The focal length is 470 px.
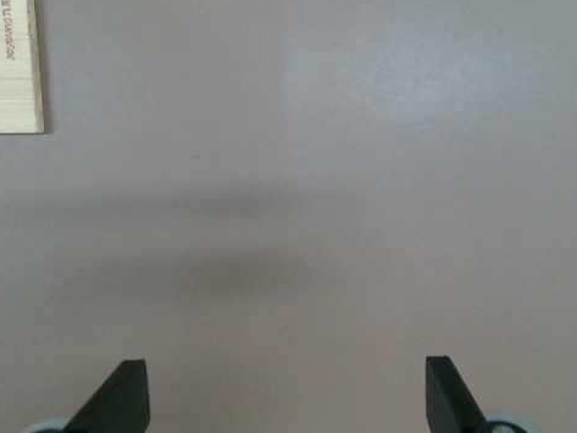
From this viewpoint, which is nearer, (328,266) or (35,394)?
(328,266)

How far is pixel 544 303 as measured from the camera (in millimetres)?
579

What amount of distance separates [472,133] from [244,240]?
1.007 ft

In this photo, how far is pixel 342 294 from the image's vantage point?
1.962ft

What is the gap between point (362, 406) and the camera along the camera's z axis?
0.624m

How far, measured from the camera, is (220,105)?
0.566m

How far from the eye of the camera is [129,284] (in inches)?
24.29

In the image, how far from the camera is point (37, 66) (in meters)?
0.564

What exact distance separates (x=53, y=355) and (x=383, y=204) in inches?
18.54

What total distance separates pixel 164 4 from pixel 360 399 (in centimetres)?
54.8

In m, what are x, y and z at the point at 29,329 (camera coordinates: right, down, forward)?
(-0.333, 0.146, 0.639)

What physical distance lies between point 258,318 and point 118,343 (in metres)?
0.185

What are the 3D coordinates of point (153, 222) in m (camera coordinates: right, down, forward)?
(-0.167, 0.007, 0.599)

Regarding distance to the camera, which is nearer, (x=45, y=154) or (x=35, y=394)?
(x=45, y=154)

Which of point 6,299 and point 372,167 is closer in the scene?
point 372,167

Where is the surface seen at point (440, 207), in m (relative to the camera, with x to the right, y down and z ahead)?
(0.187, -0.010, 0.567)

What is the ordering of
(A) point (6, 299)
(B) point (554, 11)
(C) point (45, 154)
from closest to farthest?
(B) point (554, 11), (C) point (45, 154), (A) point (6, 299)

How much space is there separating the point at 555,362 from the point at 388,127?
37.3cm

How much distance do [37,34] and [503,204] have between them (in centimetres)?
59.5

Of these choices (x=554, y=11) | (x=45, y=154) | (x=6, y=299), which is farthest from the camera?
(x=6, y=299)

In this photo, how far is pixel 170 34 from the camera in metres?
0.555

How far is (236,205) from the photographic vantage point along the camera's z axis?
23.12 inches

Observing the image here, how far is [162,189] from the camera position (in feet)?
1.938
